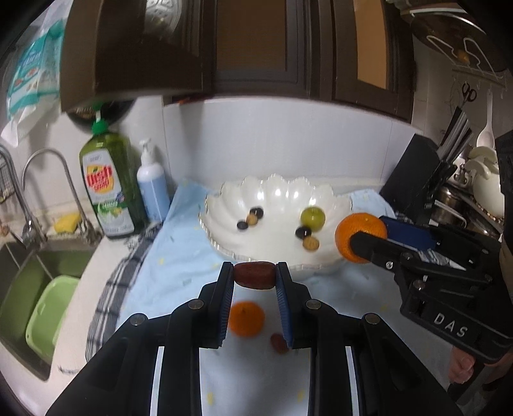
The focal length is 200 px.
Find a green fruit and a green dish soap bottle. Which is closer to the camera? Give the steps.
Green fruit: at (312, 217), depth ≈ 34.8 cm
Green dish soap bottle: at (105, 156), depth ≈ 26.1 cm
Compare the depths: 26.1 < 34.8
Closer to the camera: green dish soap bottle
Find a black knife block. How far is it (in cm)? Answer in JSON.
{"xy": [407, 189], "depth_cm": 39.1}
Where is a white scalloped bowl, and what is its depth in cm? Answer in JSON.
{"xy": [273, 242], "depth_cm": 35.0}
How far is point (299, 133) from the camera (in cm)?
41.2
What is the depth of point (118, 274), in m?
0.266
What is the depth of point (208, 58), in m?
0.299
